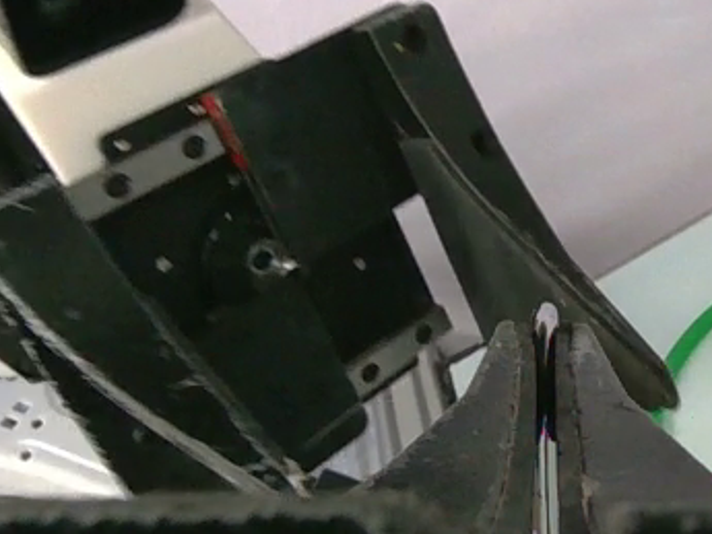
straight-line distance the spot at pixel (593, 390) to the spot at pixel (360, 357) (mm): 149
range the spot at pixel (135, 380) to the spot at pixel (44, 308) (mm): 23
the spot at pixel (44, 308) depth from viewpoint (mm): 193
farther from lens, the spot at pixel (320, 58) or the spot at pixel (572, 184): spot at pixel (572, 184)
camera depth of the spot at pixel (135, 380) (mm): 192
